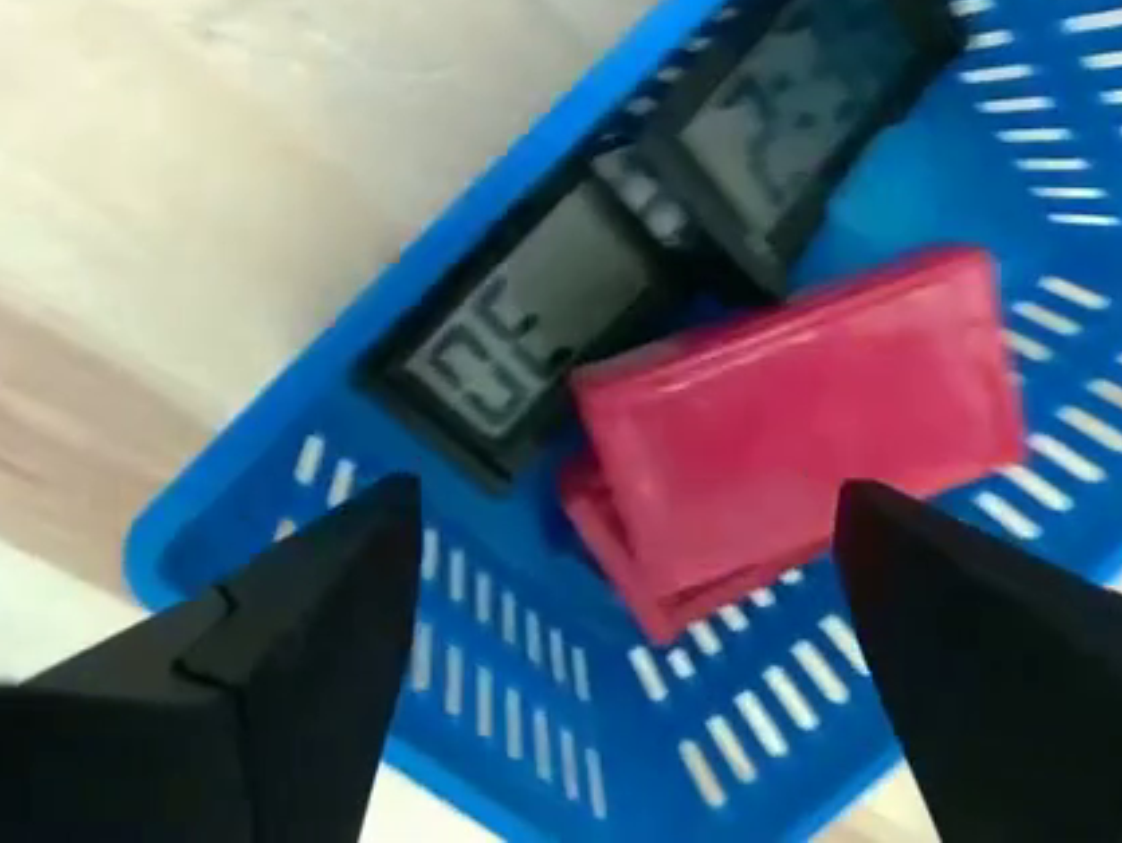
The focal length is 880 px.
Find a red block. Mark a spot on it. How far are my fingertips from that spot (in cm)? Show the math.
Where the fingertips would meet: at (637, 512), depth ≈ 10.9 cm
Red block: at (793, 425), depth ≈ 13.0 cm
Forward = object depth - fingertip depth = 13.0 - 10.9 = 2.1 cm
Right of the fingertips ≈ 2.5 cm
Down from the fingertips ≈ -0.9 cm
Total distance = √(forward² + right² + down²) = √(2.1² + 2.5² + (-0.9)²) = 3.4 cm
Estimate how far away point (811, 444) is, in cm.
13.1
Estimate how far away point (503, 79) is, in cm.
15.2
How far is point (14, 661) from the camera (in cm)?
16.9
